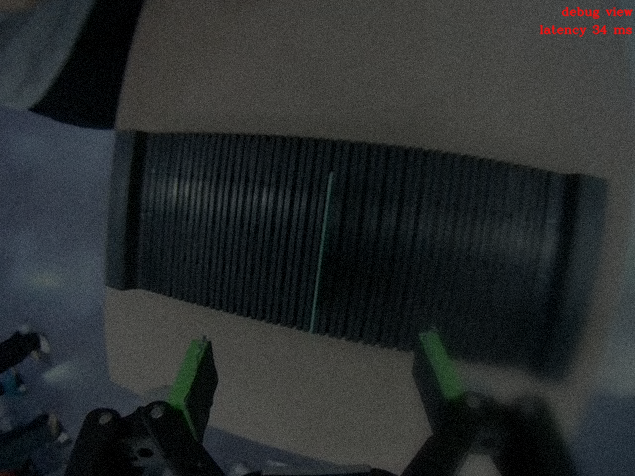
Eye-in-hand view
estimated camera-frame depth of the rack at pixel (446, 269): 29.0 centimetres
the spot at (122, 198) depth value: 35.0 centimetres
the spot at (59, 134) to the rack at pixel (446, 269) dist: 214.8 centimetres
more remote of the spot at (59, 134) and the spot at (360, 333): the spot at (59, 134)
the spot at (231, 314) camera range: 36.2 centimetres
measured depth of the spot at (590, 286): 23.5 centimetres
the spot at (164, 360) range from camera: 40.0 centimetres
